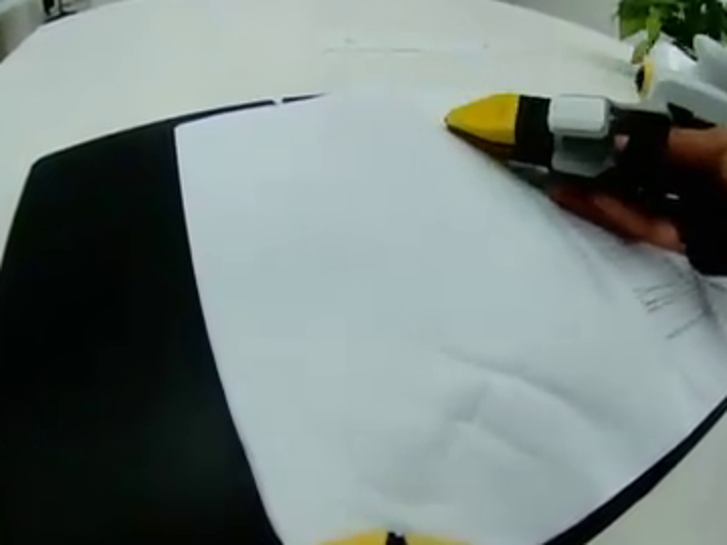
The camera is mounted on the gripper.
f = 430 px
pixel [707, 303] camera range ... 19.8 centimetres
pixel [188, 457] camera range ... 12.1 centimetres
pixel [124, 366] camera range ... 14.0 centimetres
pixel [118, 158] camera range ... 23.3 centimetres
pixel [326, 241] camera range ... 19.2 centimetres
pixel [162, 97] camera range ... 29.6 centimetres
